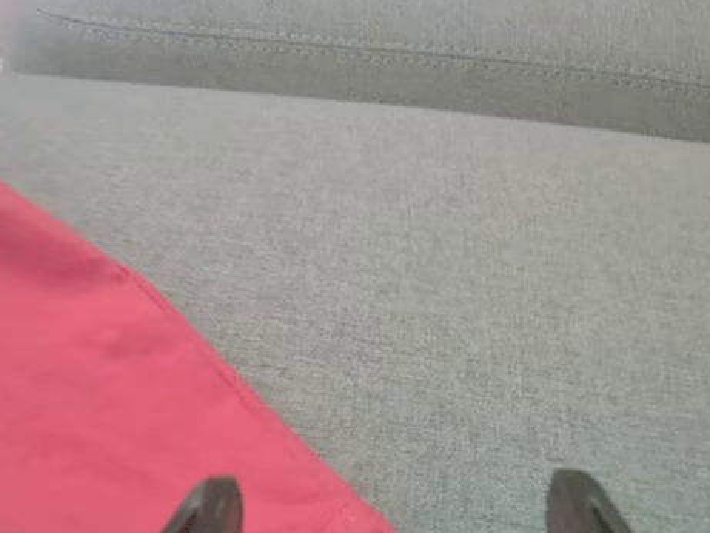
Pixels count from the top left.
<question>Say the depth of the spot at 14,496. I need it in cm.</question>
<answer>Maybe 14 cm.</answer>
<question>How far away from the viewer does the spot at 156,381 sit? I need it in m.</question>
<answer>About 0.17 m from the camera.</answer>
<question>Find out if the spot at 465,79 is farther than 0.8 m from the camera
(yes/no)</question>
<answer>no</answer>
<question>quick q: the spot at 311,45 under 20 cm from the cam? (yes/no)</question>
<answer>no</answer>
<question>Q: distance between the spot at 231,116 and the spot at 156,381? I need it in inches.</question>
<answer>About 6 in, straight-line.</answer>
